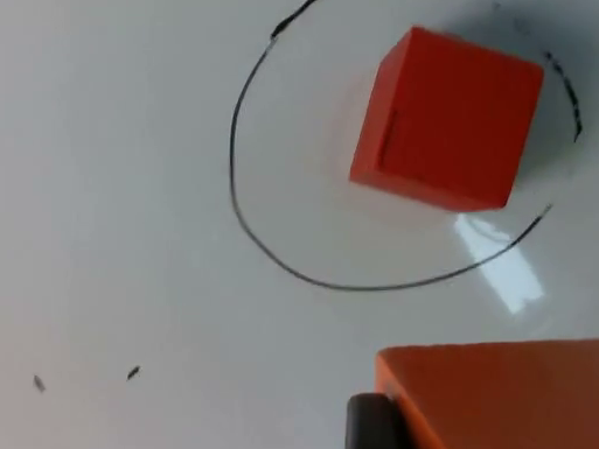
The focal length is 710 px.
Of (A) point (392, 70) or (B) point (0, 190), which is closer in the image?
(A) point (392, 70)

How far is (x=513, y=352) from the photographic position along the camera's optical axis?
5.03 inches

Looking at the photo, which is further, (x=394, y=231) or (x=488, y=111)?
(x=394, y=231)

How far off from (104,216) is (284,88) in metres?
0.090

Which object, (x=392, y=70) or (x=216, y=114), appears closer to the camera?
(x=392, y=70)

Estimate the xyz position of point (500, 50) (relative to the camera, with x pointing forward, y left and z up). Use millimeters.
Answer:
(305, -84, 72)

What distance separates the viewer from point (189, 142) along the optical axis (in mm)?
293

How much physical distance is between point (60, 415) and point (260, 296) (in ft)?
0.309

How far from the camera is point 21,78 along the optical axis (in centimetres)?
28.9

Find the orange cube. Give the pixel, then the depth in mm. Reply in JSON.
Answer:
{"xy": [533, 419], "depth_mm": 98}

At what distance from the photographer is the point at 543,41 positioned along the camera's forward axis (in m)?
0.308

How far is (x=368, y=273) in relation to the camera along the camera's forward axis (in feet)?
0.979

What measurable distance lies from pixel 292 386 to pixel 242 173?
0.091 m

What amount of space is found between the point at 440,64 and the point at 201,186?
0.107m

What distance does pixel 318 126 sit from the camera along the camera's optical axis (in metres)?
0.297

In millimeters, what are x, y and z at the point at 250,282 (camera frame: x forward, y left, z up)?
(294, 20, -24)

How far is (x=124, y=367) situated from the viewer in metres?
0.290

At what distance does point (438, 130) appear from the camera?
9.67 inches
